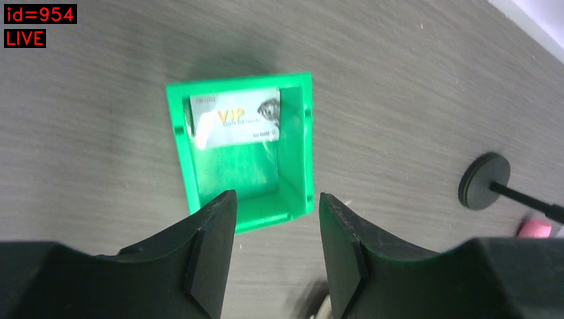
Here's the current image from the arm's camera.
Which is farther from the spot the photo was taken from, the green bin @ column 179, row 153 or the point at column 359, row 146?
The point at column 359, row 146
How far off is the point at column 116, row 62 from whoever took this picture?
26.1 centimeters
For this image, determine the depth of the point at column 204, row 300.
8.7 centimeters
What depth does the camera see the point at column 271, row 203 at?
35.1 centimeters
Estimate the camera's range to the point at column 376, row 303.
6.3 centimeters
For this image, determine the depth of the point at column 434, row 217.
51.1 centimeters
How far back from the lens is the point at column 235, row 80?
22.8 centimeters
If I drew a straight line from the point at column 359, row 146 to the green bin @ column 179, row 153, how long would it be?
24.9 centimeters
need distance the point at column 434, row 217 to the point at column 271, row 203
33.1 centimeters
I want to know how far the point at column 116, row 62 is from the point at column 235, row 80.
12.2 centimeters
